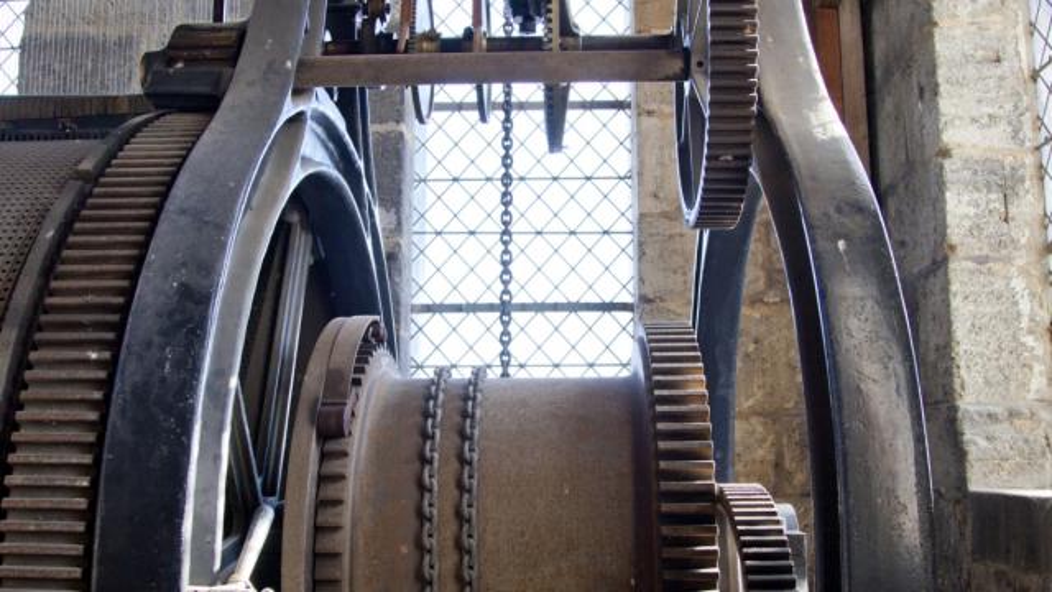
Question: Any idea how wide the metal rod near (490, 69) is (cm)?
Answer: About 4.7 cm

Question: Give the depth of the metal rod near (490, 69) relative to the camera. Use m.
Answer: About 3.004 m

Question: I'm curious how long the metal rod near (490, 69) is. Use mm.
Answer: About 700 mm

